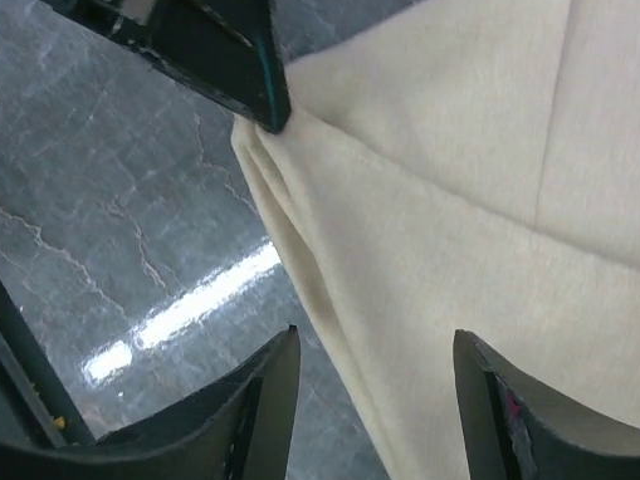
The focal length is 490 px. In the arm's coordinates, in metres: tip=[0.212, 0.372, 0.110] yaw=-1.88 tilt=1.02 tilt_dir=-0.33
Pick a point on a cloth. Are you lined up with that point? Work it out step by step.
Cloth: pixel (537, 165)
Going straight down, the gripper lands at: (369, 348)
Offset right in the image: about 0.088 m
Offset up in the image: about 0.094 m
Image right, in the arm's axes = (cos(yaw), sin(yaw)) = (cos(-1.88), sin(-1.88)) = (-0.304, -0.953)
Image up, in the arm's axes = (-sin(yaw), cos(yaw)) = (0.953, -0.304)
Move = offset right * image right + offset up * image up = 0.088 * (-0.304, -0.953) + 0.094 * (0.953, -0.304) = (0.063, -0.112) m
Target = tip + move = (0.212, 0.372) + (0.063, -0.112) = (0.275, 0.260) m
Distance to move = sqrt(0.063^2 + (-0.112)^2) = 0.129 m
Lined up (within 0.02 m)? 0.129 >= 0.02, so no
